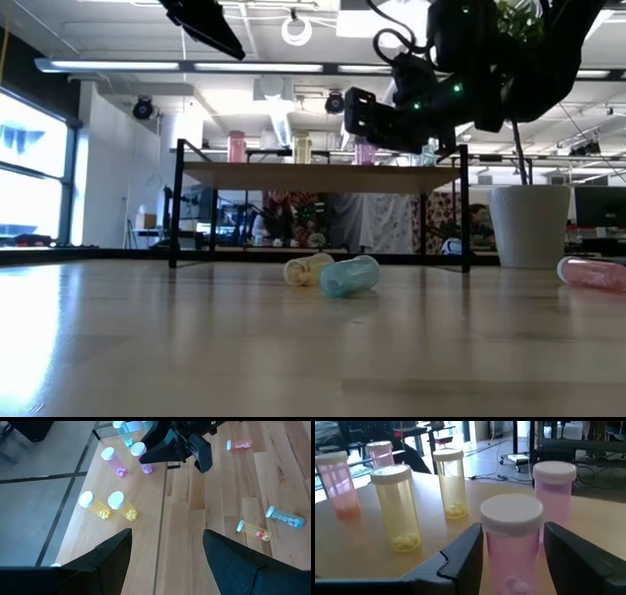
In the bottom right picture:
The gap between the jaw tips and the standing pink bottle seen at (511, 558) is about 1.9 centimetres.
